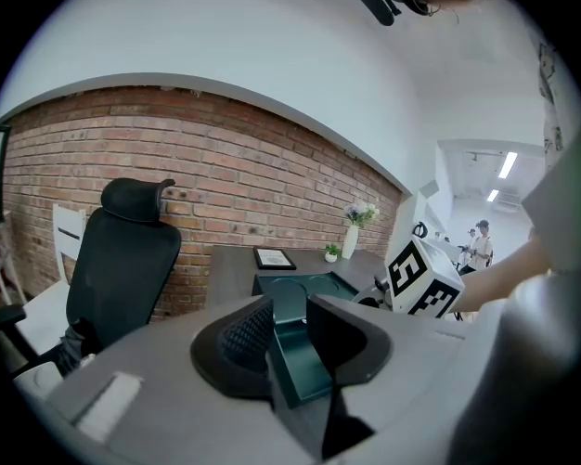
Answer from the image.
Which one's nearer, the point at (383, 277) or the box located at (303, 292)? The point at (383, 277)
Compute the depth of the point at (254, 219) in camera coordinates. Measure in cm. 66.9 centimeters
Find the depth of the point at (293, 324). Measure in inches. 8.7 inches
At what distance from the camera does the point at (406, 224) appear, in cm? 124.3 centimeters
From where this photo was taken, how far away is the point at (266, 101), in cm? 44.4 centimeters
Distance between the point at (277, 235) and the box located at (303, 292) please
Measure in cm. 47.6 centimeters
